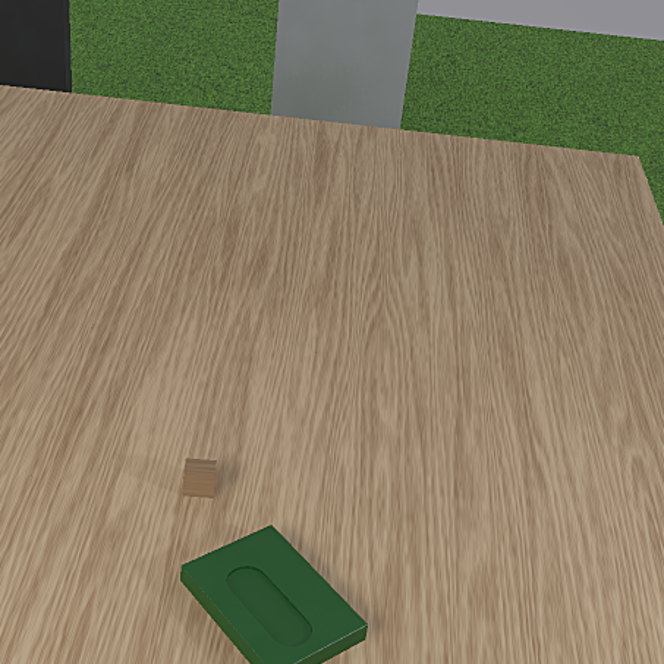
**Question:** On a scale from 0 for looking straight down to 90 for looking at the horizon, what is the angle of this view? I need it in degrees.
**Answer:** 56

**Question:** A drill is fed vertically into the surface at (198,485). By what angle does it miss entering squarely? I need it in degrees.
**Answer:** 90

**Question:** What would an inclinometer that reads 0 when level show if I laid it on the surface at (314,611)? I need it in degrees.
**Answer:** 1

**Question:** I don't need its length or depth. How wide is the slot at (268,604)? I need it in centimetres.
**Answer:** 4.1

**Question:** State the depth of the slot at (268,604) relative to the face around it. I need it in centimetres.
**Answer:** 0.3

